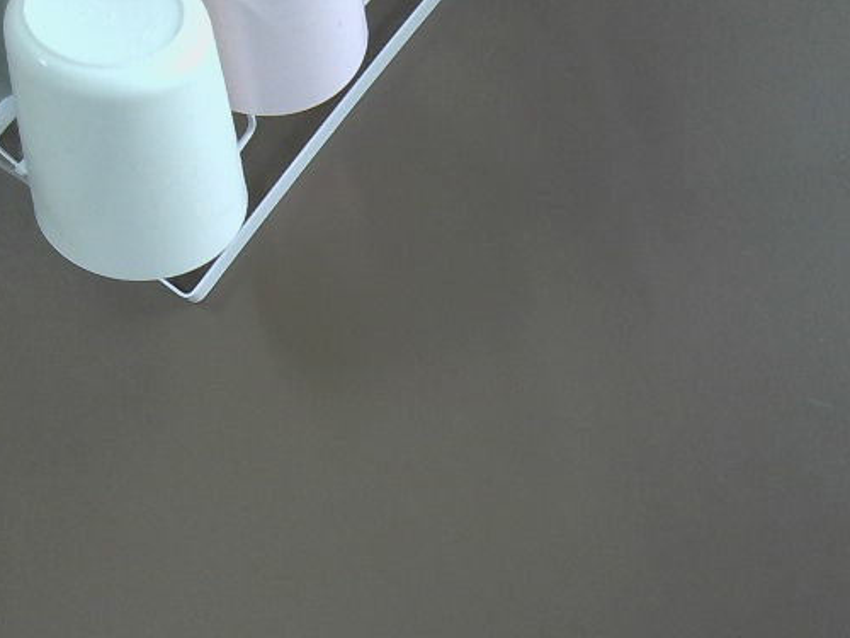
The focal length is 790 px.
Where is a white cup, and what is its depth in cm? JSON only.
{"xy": [126, 125], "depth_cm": 22.7}
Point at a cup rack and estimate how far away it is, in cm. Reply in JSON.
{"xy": [288, 142], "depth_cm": 38.2}
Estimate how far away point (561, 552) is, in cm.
36.7
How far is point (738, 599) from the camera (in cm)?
36.5
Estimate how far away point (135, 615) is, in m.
0.365
